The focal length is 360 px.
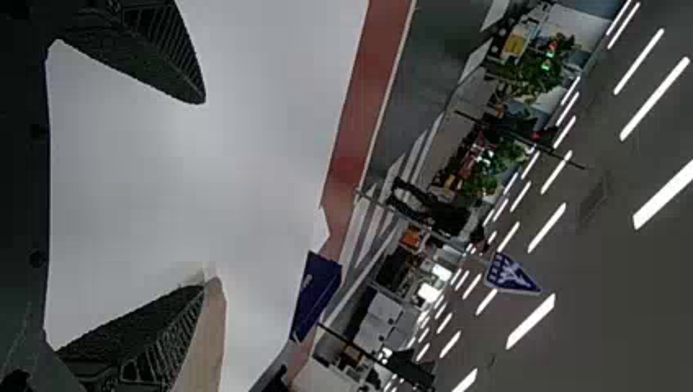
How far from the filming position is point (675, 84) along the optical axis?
4.573 metres

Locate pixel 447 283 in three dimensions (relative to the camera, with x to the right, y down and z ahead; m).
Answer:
(2.634, 2.342, 9.293)

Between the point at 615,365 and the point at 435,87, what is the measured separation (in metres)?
3.746

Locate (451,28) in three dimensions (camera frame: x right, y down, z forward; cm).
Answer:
(127.1, -201.0, 425.8)

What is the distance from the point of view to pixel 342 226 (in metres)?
4.317

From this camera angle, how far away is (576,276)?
445.8 centimetres

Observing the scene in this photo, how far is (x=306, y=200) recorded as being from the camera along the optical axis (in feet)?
1.886

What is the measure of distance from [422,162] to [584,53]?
269.69 inches

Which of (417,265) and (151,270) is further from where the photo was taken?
(417,265)

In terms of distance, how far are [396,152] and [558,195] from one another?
4.303 meters

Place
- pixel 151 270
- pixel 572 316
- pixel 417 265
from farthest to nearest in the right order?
pixel 417 265
pixel 572 316
pixel 151 270

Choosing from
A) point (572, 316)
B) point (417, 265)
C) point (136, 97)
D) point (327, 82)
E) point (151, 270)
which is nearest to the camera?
point (136, 97)

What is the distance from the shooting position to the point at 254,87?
335 millimetres

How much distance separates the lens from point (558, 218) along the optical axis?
6282mm

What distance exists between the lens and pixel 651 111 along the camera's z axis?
484.3cm

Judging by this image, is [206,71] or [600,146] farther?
[600,146]

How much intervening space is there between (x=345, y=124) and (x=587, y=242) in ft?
12.502

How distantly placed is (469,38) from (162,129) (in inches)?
235.32

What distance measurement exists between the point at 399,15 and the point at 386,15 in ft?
0.837

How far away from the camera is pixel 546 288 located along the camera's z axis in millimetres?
5150

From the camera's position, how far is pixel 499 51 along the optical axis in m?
7.611

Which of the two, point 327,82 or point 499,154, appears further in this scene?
point 499,154

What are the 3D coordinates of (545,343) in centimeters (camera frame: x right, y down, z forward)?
(242.5, 183.1, 429.1)
